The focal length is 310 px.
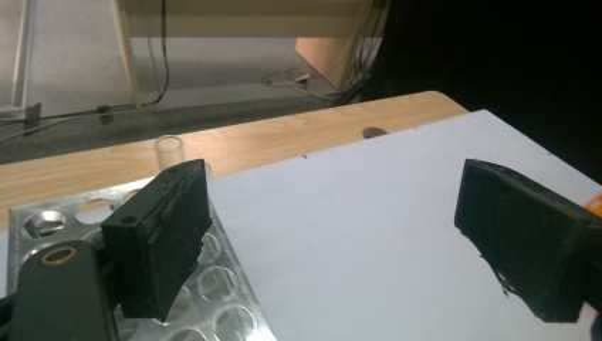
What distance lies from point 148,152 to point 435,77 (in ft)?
4.344

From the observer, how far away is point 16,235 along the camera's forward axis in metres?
0.158

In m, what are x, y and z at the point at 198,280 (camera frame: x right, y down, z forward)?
(-0.053, 0.058, 0.159)

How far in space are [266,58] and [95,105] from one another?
3.611 ft

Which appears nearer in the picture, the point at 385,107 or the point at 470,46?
the point at 385,107

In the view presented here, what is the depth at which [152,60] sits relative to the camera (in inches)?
56.81

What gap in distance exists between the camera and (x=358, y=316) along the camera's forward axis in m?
0.236

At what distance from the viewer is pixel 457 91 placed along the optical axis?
127.0 centimetres

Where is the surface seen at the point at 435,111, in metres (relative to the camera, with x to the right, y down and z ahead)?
(0.246, -0.105, 0.555)

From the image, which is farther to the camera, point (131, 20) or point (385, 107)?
point (131, 20)

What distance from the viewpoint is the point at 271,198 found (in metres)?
0.305

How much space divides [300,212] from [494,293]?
19.1 centimetres

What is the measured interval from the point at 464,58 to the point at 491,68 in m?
0.121

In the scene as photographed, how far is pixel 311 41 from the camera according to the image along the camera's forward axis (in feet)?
6.819

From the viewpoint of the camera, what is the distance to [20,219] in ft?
0.537

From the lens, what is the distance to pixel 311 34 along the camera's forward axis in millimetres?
1651

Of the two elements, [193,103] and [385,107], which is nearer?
[385,107]

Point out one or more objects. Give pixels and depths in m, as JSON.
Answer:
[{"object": "metal rack", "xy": [215, 284], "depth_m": 0.159}]
